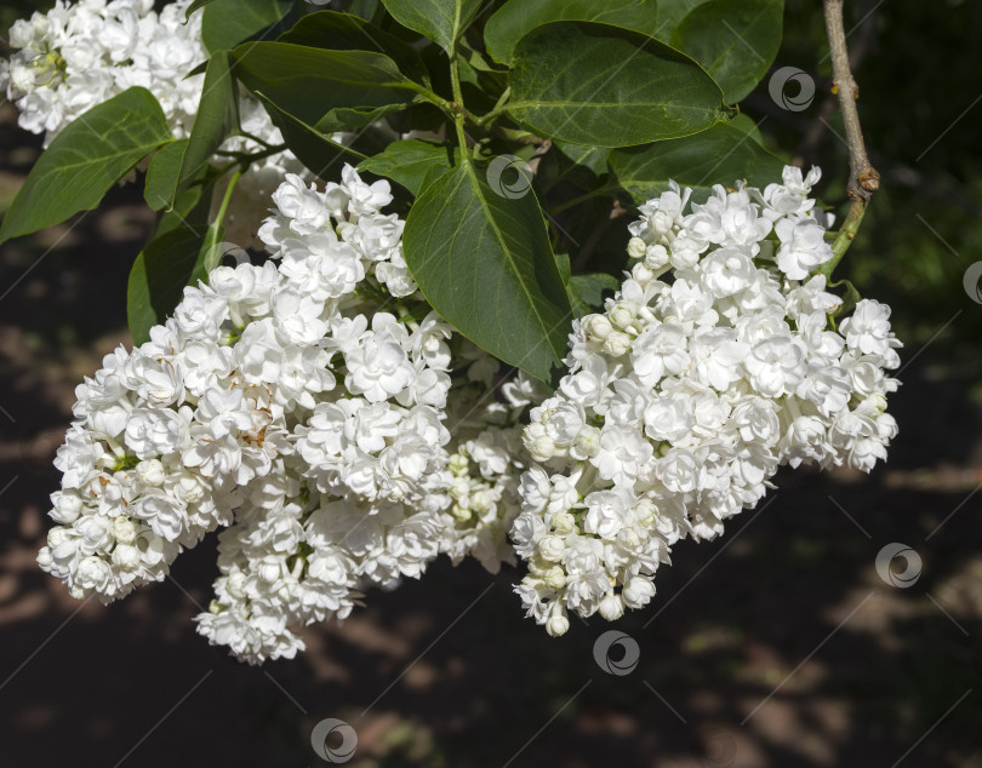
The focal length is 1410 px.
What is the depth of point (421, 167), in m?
0.519
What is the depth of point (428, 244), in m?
0.502
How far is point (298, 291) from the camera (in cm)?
49.6
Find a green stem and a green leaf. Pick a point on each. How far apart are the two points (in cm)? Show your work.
Green stem: at (458, 102), depth ≈ 52.5 cm
Green leaf: at (607, 87), depth ≈ 49.0 cm
Difference across the image ≈ 5.3 cm
Depth difference = 52.5 - 49.0 = 3.5 cm
Total distance = √(difference across the image² + depth difference²) = √(5.3² + 3.5²) = 6.4 cm
